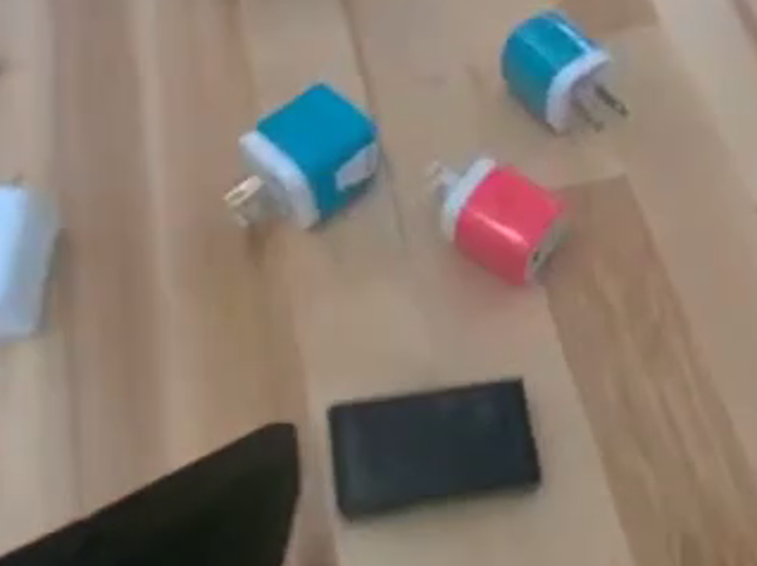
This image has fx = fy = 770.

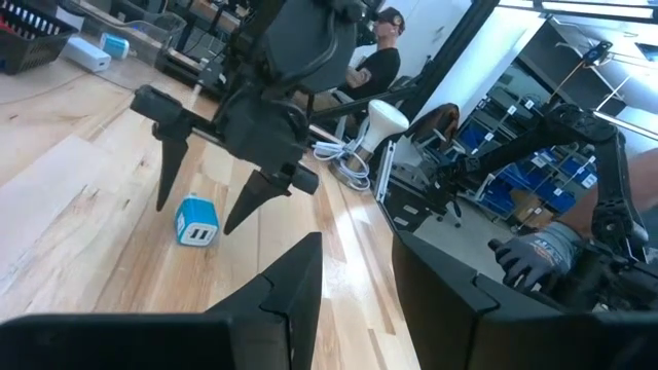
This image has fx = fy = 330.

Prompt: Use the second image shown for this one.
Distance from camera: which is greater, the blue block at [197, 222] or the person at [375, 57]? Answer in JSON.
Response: {"answer": "person"}

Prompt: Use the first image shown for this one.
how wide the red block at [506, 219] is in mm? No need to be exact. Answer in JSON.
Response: {"answer_mm": 34}

